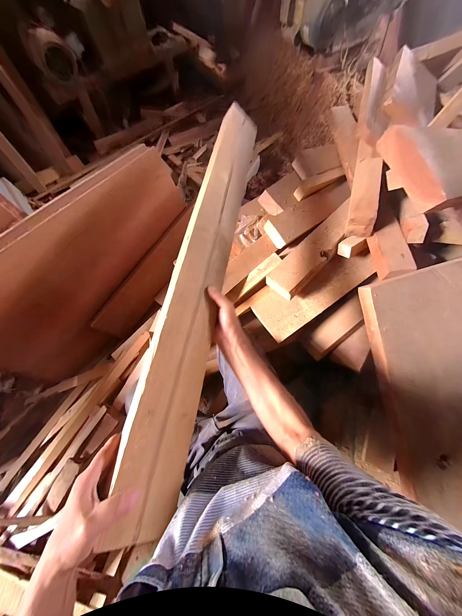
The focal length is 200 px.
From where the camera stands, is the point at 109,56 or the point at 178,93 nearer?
the point at 109,56

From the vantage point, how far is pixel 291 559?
179 mm

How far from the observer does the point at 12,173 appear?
113.1 centimetres

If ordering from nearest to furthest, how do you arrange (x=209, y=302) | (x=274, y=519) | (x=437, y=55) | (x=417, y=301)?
(x=274, y=519) → (x=209, y=302) → (x=417, y=301) → (x=437, y=55)

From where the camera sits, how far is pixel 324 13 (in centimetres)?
89.6

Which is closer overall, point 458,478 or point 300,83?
point 458,478

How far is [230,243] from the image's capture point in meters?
0.508

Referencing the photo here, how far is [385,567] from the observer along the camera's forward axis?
0.152m

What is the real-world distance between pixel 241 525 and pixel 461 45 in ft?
4.961

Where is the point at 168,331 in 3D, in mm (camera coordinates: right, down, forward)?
(-116, 44, 372)

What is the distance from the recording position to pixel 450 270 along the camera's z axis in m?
0.546

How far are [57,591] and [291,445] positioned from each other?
36.1cm

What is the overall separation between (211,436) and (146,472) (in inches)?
8.32

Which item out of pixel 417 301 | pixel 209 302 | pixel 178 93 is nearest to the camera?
pixel 209 302

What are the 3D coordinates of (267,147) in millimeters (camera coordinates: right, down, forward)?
(212, -943, 1169)

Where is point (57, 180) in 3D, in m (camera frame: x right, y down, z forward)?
(-1.063, -0.782, 1.223)

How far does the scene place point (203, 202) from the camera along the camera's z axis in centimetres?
48.2

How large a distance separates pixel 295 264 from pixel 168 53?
1.681 meters

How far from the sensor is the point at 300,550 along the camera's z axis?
18.6 cm

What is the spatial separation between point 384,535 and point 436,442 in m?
0.689

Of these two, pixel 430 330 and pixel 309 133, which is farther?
pixel 309 133

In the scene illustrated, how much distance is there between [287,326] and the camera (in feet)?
2.396

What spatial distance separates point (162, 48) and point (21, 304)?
170.7 centimetres
